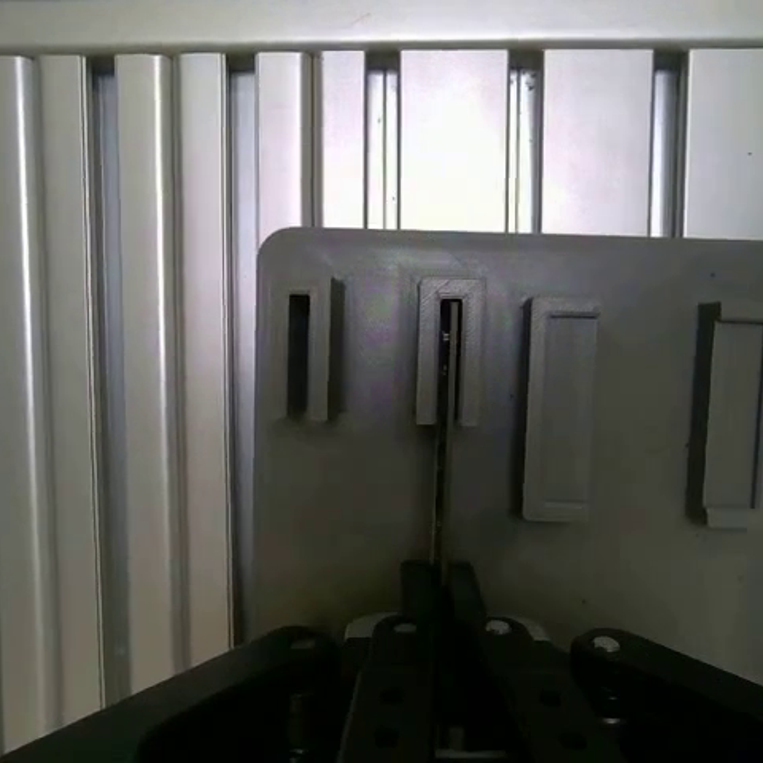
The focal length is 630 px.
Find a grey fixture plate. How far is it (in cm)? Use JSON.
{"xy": [749, 600], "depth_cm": 17.0}
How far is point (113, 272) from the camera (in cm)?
18.0
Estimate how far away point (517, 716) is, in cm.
8.0
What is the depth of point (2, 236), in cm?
17.9
